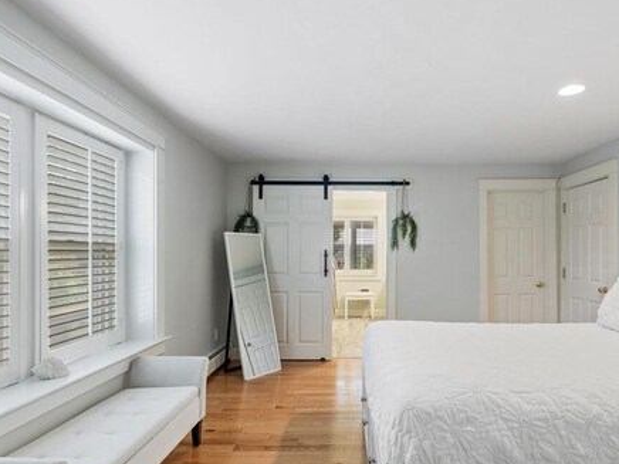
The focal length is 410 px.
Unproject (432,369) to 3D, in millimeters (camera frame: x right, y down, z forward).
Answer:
(542, 607, 1697)

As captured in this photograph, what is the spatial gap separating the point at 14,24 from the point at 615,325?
11.9 ft

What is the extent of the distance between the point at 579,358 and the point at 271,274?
3467 mm

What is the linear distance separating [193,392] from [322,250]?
2.48 m

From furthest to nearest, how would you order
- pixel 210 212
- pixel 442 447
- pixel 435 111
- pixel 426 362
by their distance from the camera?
1. pixel 210 212
2. pixel 435 111
3. pixel 426 362
4. pixel 442 447

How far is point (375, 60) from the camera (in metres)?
2.26

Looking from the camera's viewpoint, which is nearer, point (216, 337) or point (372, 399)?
point (372, 399)

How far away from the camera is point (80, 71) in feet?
7.74

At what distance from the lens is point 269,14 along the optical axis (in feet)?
6.22

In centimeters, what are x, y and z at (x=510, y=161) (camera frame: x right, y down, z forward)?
(227, -80, 440)

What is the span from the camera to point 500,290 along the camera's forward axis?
456 centimetres

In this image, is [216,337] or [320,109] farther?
[216,337]

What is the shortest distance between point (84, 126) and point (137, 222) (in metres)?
0.77

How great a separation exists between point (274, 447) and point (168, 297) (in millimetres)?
1492

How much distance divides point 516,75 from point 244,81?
164 cm

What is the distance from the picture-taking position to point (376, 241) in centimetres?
768

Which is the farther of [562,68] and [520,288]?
[520,288]

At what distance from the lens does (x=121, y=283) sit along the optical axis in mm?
3027

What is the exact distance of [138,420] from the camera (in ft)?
6.87

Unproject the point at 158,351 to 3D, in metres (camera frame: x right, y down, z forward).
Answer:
(-1.08, 0.87, 3.04)

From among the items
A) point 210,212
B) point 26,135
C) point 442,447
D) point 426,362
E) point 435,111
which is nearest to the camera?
point 442,447

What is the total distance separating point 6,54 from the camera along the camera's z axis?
1866 millimetres

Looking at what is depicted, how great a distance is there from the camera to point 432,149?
4052 millimetres
